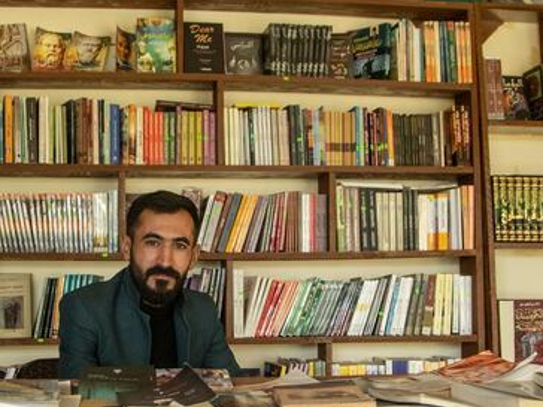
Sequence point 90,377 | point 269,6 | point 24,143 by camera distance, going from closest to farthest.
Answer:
point 90,377 → point 24,143 → point 269,6

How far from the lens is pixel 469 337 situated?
3.00m

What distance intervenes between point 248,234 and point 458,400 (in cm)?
155

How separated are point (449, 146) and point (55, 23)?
1936 millimetres

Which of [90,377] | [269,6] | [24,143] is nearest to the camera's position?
[90,377]

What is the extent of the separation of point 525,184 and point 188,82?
1607mm

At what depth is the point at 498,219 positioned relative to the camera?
310 centimetres

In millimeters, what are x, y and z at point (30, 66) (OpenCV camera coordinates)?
(-1113, -641, 2745)

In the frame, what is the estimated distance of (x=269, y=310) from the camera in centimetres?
279

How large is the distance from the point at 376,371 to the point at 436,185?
3.10 feet

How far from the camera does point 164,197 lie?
7.08 feet

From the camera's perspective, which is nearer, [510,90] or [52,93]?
[52,93]

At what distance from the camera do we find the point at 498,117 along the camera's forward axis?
322 cm

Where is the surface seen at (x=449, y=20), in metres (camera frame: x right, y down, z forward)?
(0.83, -0.89, 3.30)

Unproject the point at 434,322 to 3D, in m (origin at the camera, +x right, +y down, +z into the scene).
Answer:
(0.70, 0.53, 2.98)

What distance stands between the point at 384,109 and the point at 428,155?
0.29m

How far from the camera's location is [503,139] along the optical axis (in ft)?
11.1

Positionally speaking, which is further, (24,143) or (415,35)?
(415,35)

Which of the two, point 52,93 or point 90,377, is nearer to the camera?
point 90,377

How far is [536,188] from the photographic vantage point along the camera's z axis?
3160 millimetres

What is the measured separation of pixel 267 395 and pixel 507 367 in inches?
26.1

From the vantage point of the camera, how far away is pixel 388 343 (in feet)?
10.3

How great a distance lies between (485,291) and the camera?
304cm
